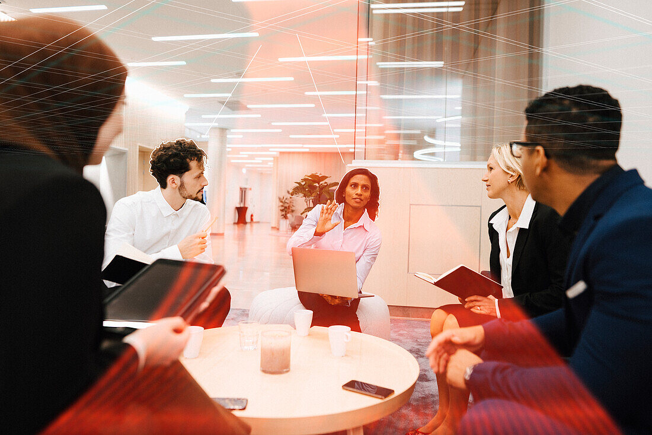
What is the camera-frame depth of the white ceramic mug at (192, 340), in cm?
120.5
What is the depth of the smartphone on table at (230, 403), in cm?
89.0
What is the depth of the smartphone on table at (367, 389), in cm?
99.3
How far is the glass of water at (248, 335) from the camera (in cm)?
129.2
